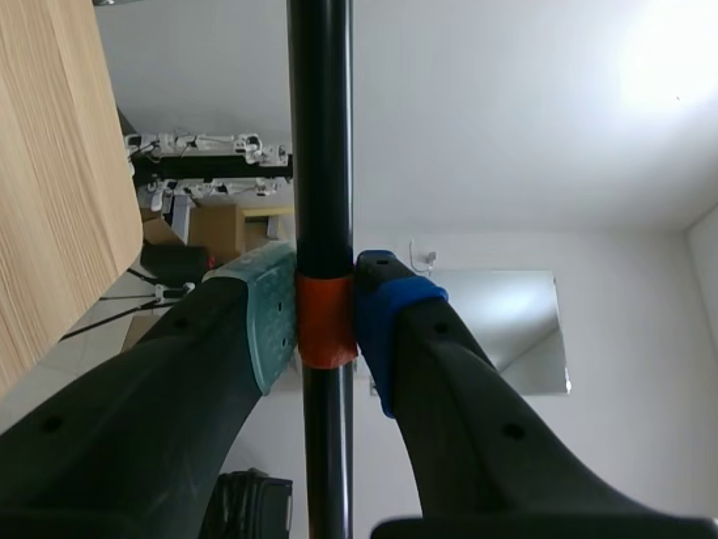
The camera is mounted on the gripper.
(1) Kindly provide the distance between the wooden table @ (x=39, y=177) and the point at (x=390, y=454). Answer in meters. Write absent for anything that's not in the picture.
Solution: approx 2.05 m
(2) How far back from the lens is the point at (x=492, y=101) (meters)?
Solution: Approximately 1.66 m.
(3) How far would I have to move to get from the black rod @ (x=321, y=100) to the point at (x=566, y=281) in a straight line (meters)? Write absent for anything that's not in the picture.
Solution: About 2.55 m, straight-line.
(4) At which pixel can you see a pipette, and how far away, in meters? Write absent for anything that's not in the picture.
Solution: absent
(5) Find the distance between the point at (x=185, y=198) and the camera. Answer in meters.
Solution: Maybe 2.21 m.
